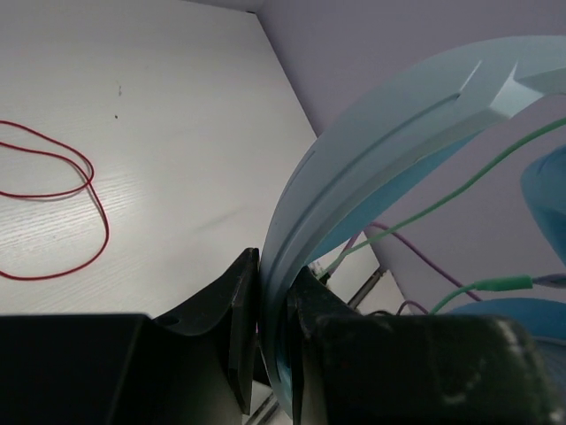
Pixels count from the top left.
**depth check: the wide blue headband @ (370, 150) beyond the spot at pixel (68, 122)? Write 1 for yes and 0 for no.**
0

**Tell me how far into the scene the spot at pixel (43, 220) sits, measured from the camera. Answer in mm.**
392 mm, roughly.

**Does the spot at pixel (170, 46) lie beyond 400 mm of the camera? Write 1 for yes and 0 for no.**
1

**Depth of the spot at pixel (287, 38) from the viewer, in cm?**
Roughly 83.9 cm.

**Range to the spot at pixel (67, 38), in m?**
Estimated at 0.482 m.

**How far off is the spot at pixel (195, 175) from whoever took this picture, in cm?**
56.3 cm, roughly.

